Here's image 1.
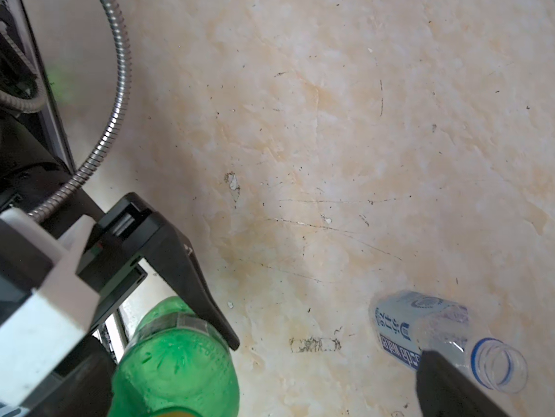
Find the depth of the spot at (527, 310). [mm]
about 418 millimetres

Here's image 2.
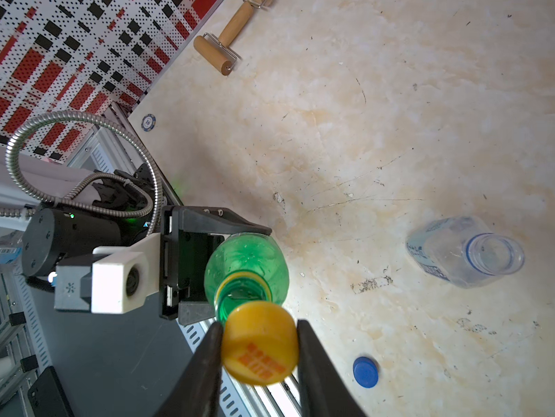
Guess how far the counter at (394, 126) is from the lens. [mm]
about 380 millimetres

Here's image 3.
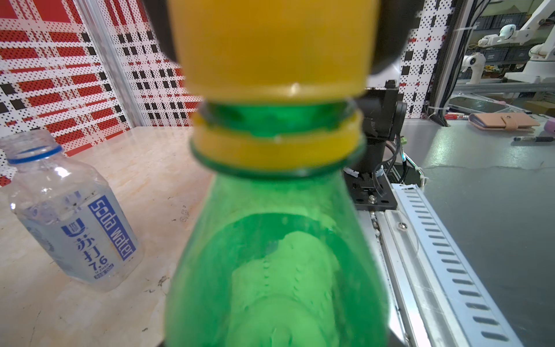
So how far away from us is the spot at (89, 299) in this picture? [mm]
about 209 millimetres

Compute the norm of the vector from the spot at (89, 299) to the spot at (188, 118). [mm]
about 627 millimetres

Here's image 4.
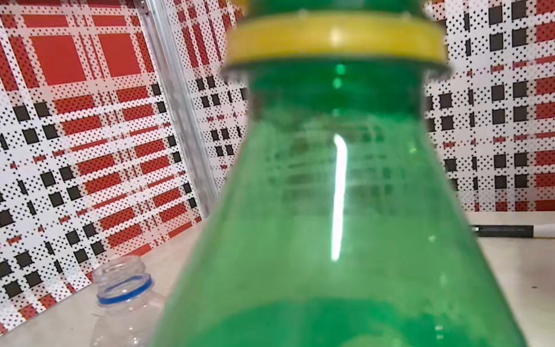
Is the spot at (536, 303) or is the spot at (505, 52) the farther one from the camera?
the spot at (505, 52)

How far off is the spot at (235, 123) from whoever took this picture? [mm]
about 877 millimetres

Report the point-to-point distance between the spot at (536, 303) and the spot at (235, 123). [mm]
about 667 millimetres

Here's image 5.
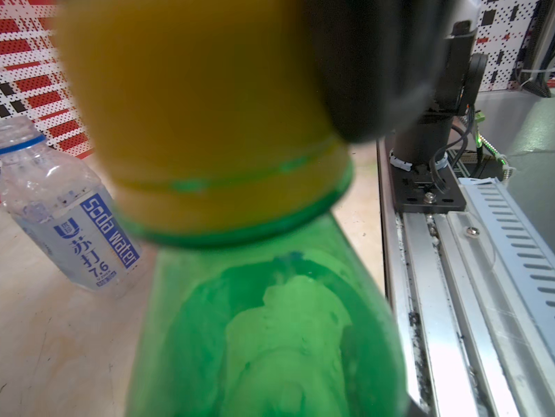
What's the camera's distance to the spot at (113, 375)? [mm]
about 184 millimetres

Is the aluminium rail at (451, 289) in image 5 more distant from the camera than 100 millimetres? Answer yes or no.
yes

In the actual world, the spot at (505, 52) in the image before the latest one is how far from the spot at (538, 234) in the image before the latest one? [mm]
about 261 millimetres

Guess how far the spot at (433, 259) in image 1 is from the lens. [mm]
about 406 millimetres

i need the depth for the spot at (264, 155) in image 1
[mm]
about 388 millimetres

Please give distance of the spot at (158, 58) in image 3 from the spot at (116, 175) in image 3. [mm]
about 418 millimetres

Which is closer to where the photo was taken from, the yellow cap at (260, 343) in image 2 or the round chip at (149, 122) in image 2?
the yellow cap

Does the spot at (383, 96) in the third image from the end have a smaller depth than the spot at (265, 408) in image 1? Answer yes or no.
yes

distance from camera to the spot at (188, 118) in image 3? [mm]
about 733 millimetres

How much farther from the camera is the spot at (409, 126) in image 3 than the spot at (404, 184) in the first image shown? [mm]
157 millimetres

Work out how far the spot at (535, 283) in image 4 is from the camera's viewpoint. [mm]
about 381 millimetres

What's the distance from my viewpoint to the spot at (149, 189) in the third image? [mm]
about 380 millimetres

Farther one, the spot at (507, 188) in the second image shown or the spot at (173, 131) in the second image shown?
the spot at (173, 131) in the second image shown

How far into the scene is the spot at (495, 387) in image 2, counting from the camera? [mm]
about 306 millimetres

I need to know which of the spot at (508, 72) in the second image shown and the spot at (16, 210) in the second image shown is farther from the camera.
the spot at (508, 72) in the second image shown

